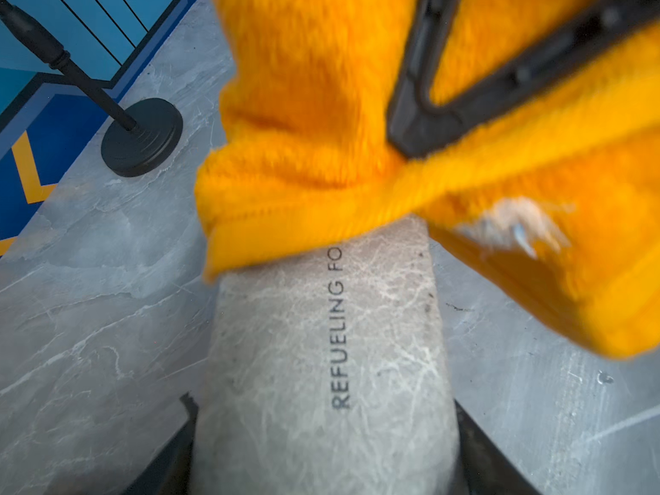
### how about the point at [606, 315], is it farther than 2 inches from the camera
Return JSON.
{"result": true}

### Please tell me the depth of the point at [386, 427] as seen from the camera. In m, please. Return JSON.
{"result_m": 0.068}

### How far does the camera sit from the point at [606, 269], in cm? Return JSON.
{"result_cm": 7.1}

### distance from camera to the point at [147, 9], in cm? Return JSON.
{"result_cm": 46.0}

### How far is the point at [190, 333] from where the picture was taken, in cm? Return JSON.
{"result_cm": 28.0}

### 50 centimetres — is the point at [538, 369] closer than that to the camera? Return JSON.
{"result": true}

